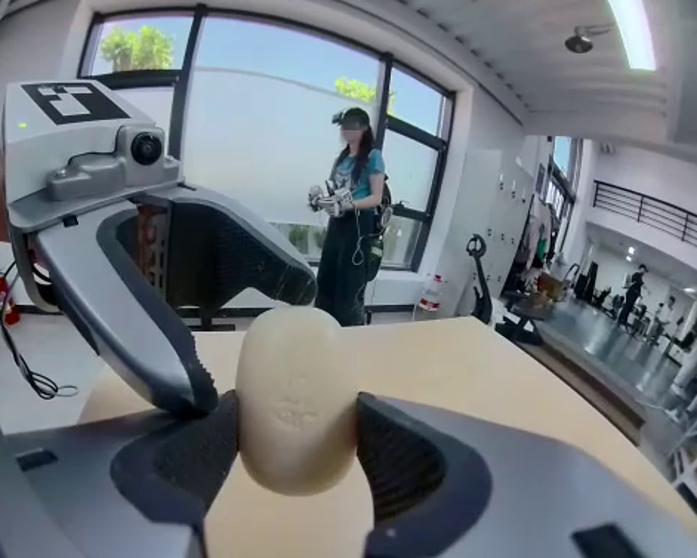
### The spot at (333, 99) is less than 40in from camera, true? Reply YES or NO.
NO.

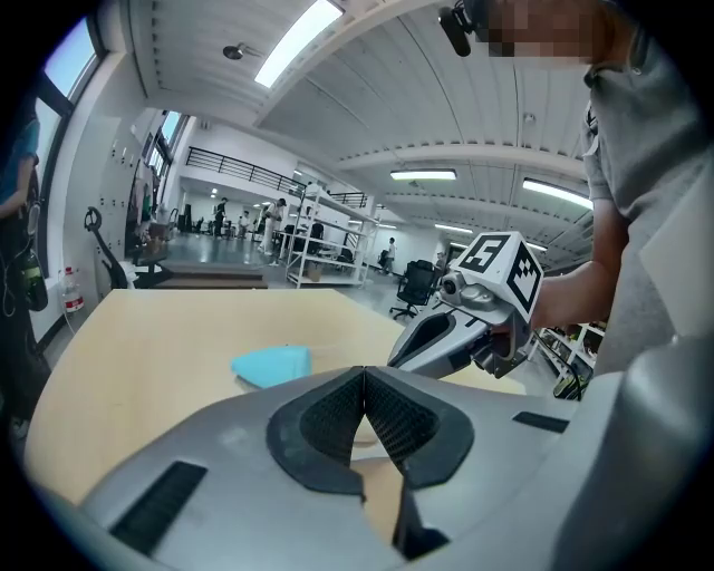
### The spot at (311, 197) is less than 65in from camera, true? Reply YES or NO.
NO.

